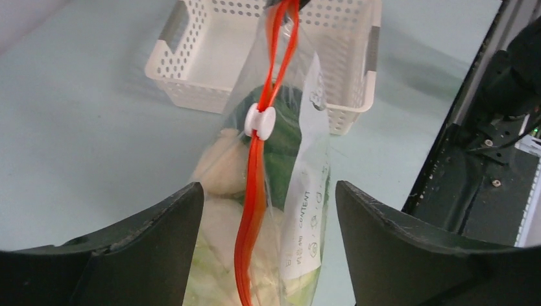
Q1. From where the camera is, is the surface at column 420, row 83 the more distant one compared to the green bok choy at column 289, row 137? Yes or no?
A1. Yes

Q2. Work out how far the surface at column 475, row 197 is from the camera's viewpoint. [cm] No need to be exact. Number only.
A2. 37

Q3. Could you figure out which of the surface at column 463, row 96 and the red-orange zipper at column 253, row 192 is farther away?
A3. surface at column 463, row 96

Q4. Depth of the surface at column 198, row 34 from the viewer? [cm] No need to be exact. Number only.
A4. 47

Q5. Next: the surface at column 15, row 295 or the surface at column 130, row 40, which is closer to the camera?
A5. surface at column 15, row 295

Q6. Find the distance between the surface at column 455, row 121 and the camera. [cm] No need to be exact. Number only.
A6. 41

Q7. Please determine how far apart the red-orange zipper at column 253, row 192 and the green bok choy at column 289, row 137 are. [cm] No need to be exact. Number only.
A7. 4

